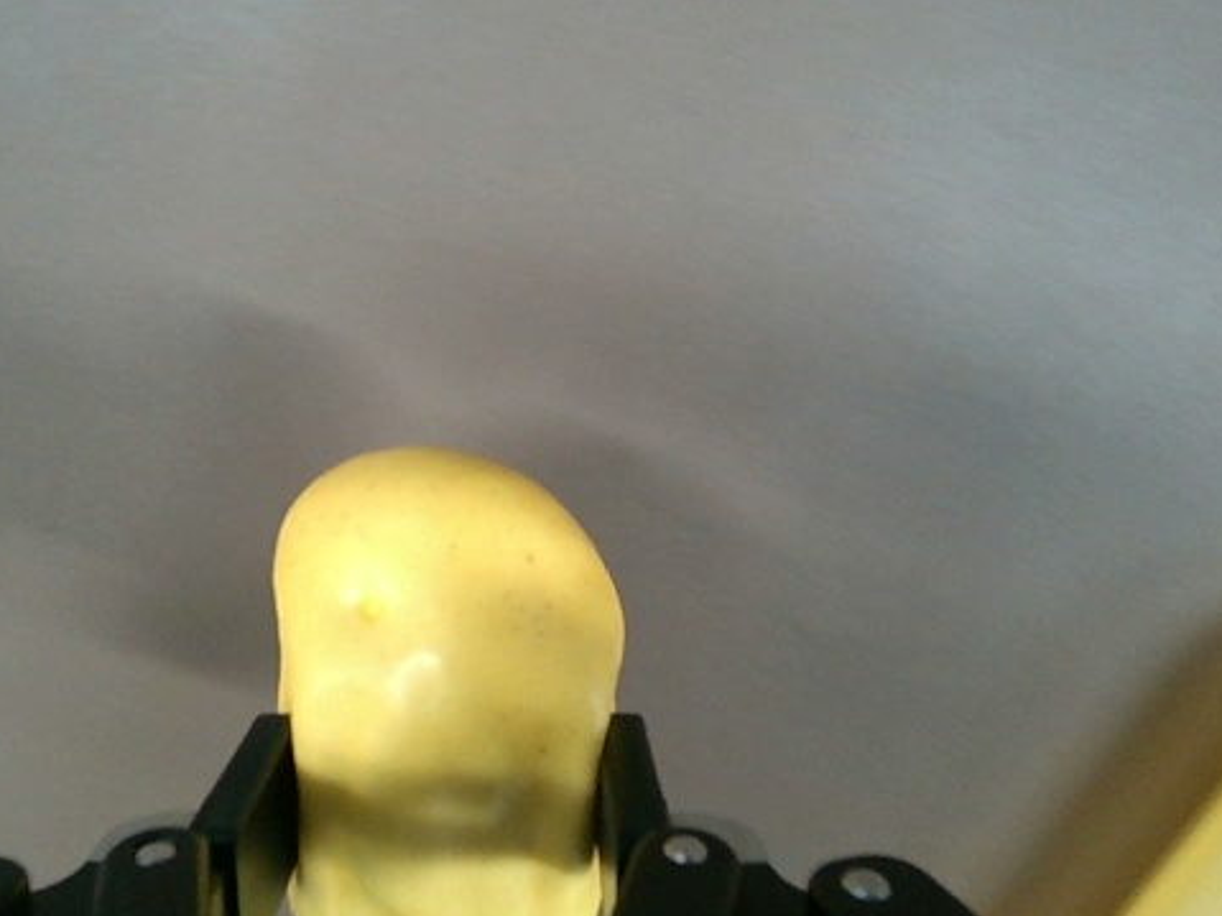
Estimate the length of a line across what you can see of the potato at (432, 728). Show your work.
Real span ≈ 4.3 cm
Opposite edges: (295, 734), (606, 721)
Apparent span = sqrt((606 - 295)^2 + (734 - 721)^2) = 311 px
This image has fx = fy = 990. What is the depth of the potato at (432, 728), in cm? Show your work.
Depth = focal length * real span / apparent span = 990 * 4.3 / 311 = 13.7 cm
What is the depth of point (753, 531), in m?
0.222
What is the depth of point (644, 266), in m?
0.203
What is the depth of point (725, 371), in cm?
21.0
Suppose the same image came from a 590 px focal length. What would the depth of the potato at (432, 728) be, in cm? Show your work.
Depth = focal length * real span / apparent span = 590 * 4.3 / 311 = 8.2 cm
